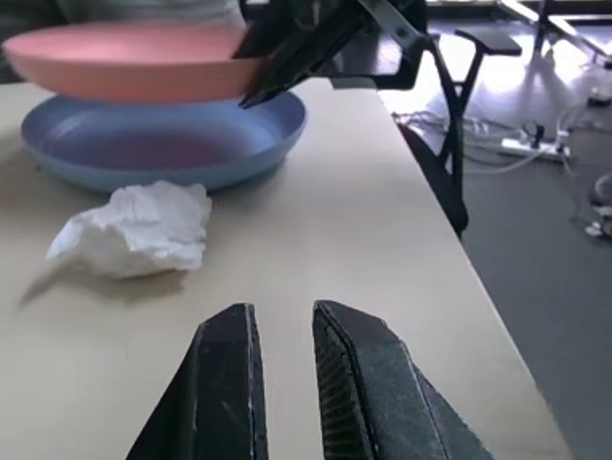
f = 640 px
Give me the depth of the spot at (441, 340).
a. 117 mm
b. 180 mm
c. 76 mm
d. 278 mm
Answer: d
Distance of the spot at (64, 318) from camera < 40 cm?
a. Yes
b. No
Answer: a
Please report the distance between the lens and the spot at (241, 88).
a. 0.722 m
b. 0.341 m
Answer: b
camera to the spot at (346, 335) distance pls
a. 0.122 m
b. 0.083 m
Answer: b
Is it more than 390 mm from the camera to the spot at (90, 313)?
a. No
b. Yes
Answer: a
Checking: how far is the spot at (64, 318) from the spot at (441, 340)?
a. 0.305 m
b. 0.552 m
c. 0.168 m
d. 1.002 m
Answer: c
